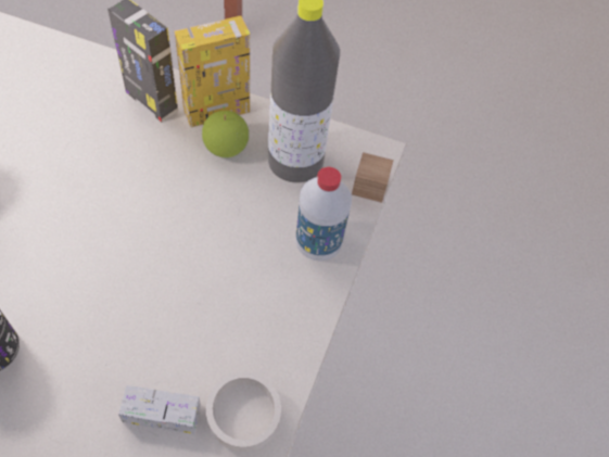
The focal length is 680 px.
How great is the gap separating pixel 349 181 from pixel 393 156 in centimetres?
8.9

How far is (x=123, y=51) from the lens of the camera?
3.357ft

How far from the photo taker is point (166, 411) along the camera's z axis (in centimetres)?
81.9

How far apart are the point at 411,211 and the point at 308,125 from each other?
1.229m

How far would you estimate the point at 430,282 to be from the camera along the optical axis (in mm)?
1990

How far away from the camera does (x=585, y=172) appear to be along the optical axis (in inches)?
88.25

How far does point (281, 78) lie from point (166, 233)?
28.7 centimetres

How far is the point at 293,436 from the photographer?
0.848 meters

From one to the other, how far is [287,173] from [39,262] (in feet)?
1.249

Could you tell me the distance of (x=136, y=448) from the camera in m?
0.825

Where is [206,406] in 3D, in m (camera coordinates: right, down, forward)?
(-0.119, 0.216, 0.834)

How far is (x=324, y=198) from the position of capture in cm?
87.3

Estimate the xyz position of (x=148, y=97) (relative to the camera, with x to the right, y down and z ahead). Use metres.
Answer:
(-0.248, -0.209, 1.064)

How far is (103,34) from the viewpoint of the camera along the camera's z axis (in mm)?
2433

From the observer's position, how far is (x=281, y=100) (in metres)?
0.904

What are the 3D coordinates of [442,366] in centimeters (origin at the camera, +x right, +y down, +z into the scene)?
(36.6, 36.6, 186.0)

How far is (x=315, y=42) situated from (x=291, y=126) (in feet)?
0.461

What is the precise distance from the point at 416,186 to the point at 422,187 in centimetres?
2.0
